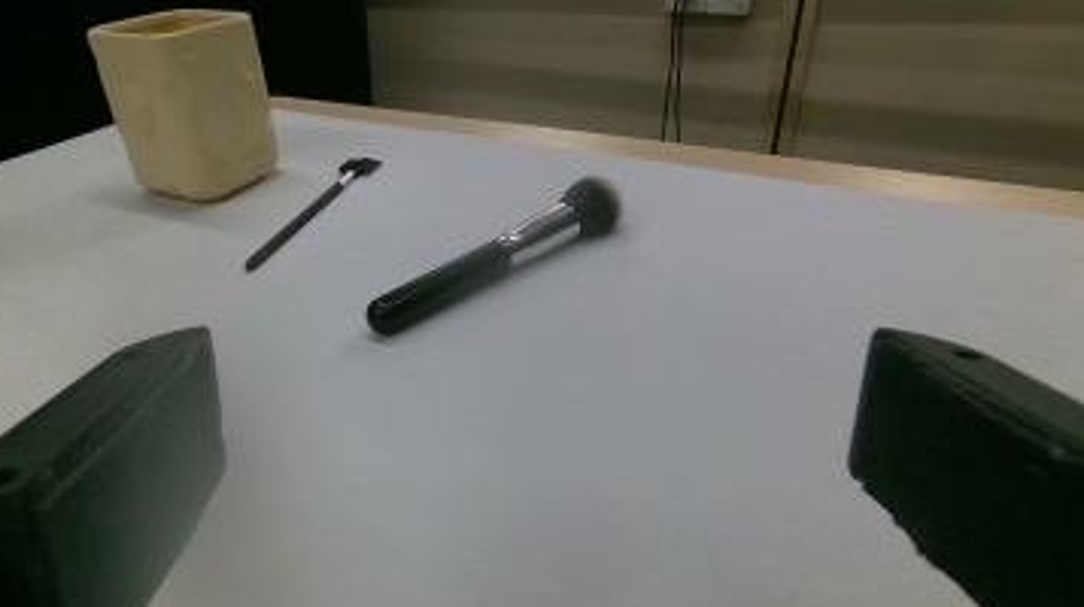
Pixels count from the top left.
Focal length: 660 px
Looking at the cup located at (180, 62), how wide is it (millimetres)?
96
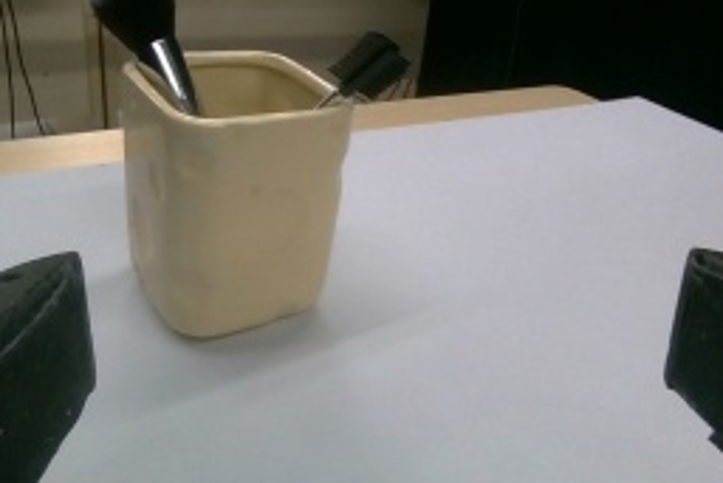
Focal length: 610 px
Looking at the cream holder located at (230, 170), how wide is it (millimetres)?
93
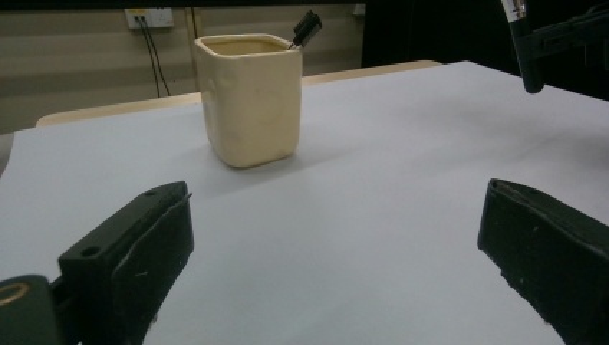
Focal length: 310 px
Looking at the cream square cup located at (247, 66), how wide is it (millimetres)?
92
